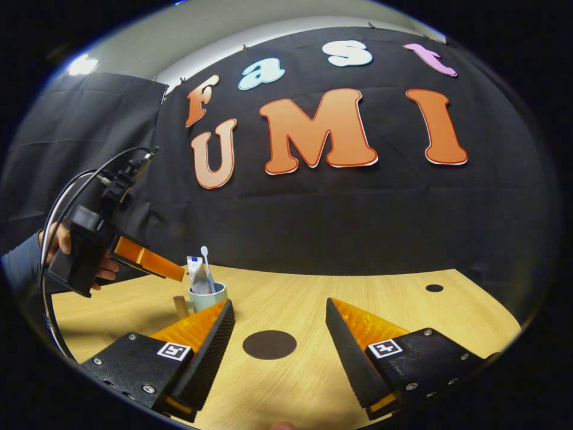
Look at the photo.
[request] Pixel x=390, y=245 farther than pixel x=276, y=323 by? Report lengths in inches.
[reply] 7.4
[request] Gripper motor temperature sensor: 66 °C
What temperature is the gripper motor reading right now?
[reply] The gripper motor is reading 66 °C.
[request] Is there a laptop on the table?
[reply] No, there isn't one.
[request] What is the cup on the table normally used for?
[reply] Holding drinks or toiletries
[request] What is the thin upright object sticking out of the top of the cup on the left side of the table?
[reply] A toothbrush
